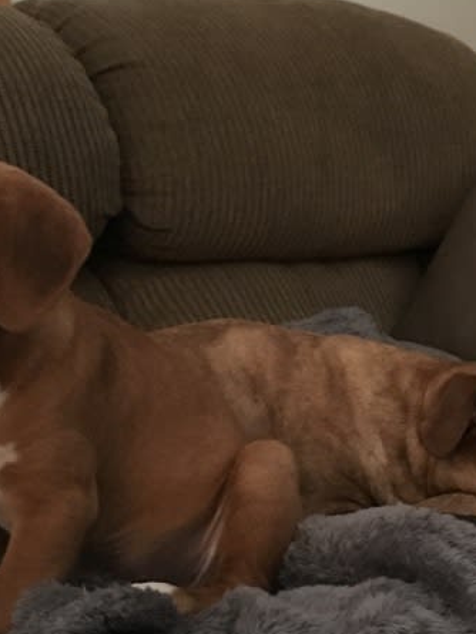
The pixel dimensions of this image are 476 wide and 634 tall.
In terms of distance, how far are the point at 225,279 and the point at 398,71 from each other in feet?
2.19

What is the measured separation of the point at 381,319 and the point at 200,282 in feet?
1.45

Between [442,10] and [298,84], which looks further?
[442,10]

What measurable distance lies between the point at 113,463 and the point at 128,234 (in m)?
0.79

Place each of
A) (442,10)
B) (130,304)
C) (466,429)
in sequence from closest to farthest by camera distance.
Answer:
1. (466,429)
2. (130,304)
3. (442,10)

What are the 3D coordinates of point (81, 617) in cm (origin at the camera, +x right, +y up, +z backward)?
(-14, -27, -117)

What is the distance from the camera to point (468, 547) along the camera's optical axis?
1.42 m

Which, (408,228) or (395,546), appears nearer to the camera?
(395,546)

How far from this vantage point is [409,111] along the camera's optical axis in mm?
2756

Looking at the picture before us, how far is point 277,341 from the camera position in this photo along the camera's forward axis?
209cm

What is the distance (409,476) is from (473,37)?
8.51 ft

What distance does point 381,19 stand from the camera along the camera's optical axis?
2906 mm

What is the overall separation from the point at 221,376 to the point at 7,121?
1.74ft

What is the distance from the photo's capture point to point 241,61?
100 inches

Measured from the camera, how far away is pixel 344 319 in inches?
94.2

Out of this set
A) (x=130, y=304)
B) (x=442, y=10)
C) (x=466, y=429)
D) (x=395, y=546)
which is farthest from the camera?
(x=442, y=10)

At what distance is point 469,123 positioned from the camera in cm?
285

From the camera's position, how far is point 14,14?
2.29 m

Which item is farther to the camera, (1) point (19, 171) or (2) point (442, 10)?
(2) point (442, 10)

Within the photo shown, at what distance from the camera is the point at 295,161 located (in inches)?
99.0

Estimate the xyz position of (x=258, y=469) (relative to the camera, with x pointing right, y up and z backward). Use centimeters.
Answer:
(3, -20, -168)

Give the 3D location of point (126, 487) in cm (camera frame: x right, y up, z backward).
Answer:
(-14, -22, -166)

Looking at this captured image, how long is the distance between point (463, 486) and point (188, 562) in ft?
1.54
